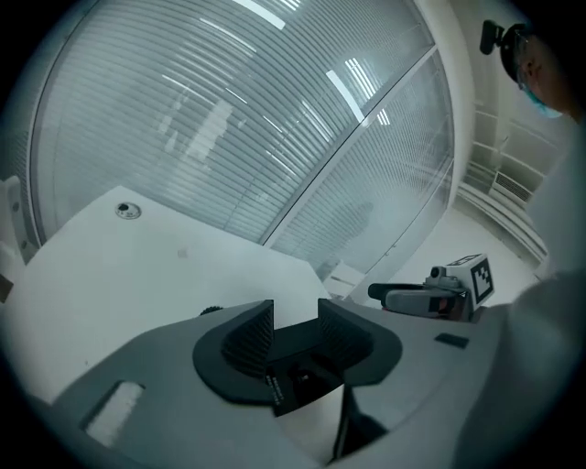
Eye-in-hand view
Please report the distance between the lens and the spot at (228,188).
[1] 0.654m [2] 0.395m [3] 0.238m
2
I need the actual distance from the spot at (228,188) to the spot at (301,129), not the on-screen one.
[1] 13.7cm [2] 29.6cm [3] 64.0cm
2
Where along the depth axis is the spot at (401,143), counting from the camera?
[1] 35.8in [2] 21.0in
2
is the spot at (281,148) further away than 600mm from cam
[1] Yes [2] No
2
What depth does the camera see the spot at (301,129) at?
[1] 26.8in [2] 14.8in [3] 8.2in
2
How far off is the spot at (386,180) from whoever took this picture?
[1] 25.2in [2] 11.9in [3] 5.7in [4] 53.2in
1
